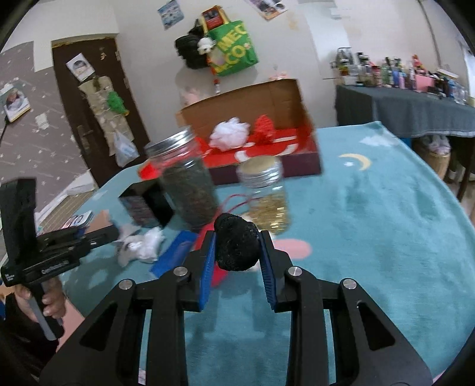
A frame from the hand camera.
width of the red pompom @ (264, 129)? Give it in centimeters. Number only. 5.2
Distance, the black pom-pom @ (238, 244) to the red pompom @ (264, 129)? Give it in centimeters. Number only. 34.9
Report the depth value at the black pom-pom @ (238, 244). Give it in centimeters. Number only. 10.6
